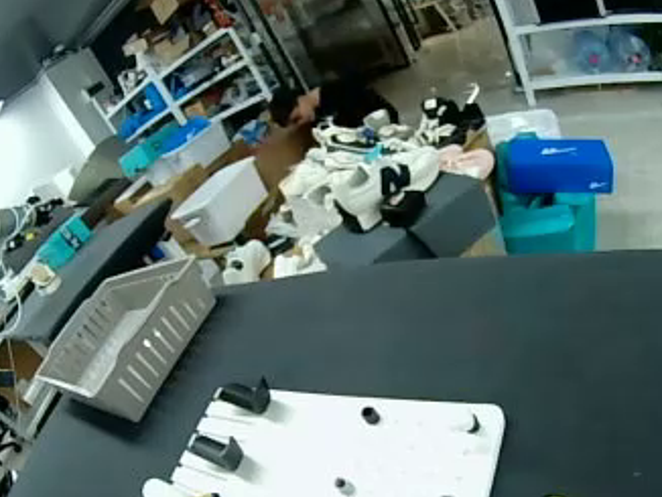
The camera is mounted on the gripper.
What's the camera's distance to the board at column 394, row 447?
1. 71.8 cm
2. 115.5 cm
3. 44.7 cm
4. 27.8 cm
4. 27.8 cm
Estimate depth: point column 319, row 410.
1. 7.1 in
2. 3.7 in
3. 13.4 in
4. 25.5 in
3. 13.4 in
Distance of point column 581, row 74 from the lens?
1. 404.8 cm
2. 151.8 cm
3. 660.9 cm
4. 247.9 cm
4. 247.9 cm
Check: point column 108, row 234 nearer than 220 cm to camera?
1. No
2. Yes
2. Yes
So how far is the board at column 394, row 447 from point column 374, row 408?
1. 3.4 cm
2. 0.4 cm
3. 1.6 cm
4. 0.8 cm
1. 3.4 cm
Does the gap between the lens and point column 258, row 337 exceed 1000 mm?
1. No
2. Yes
1. No
